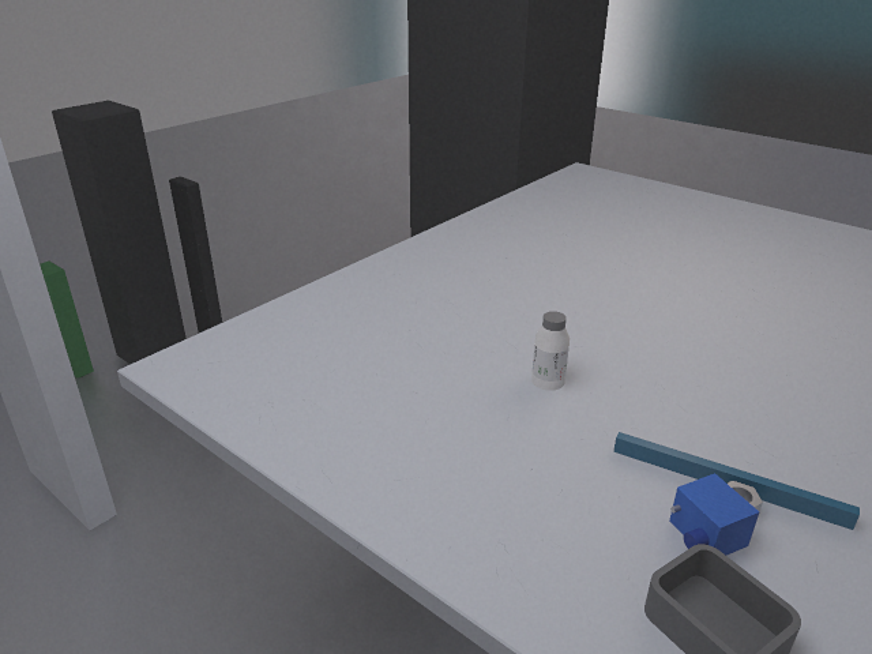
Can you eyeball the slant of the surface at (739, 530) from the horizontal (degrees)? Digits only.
90

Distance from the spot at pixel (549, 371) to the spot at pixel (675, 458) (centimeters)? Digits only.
20.0

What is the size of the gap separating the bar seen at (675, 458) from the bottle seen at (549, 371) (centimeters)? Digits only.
12.8

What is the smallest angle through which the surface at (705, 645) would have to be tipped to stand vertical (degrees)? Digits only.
1

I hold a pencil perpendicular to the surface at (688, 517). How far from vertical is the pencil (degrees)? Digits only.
90

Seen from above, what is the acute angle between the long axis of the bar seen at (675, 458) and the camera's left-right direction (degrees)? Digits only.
29

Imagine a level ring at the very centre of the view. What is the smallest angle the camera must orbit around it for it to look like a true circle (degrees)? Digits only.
59

